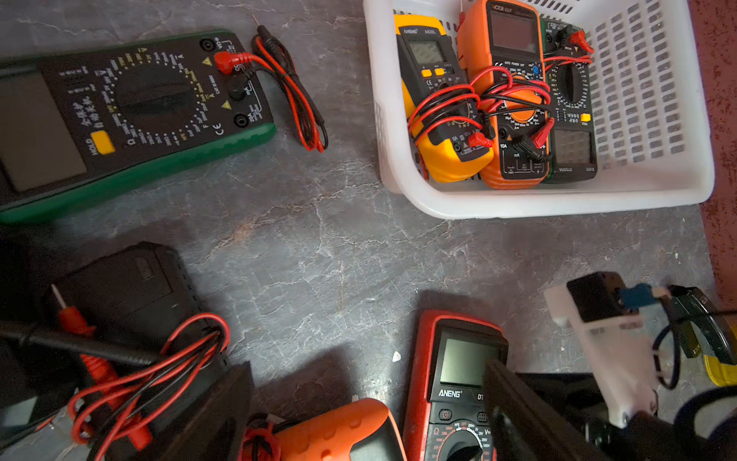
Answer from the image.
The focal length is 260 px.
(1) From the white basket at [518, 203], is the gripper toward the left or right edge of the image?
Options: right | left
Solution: left
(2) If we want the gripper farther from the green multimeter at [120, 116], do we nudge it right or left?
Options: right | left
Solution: right
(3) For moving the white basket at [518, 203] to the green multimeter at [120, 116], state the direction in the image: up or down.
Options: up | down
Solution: up
